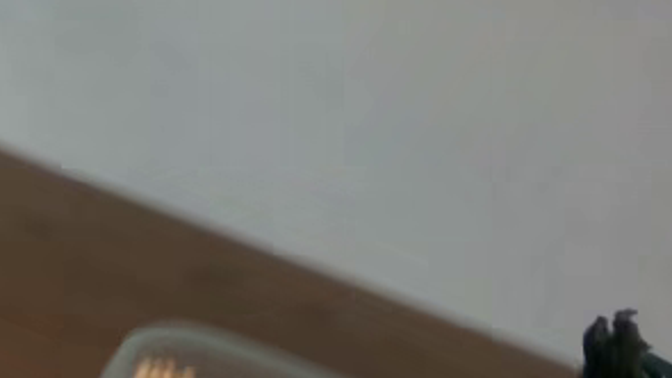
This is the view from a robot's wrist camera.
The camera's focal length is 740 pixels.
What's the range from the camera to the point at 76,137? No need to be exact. Depth: 61 centimetres.
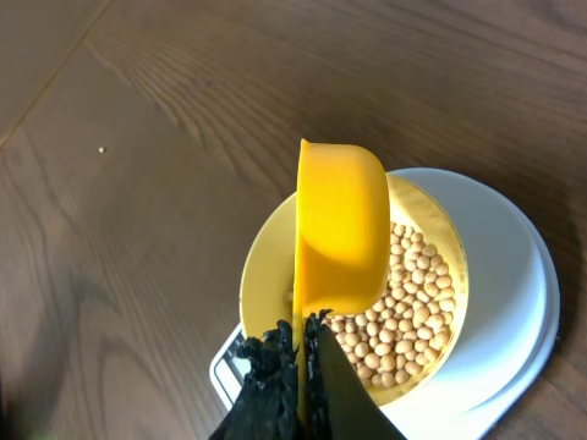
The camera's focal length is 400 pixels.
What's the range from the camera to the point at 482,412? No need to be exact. Depth: 19 centimetres.
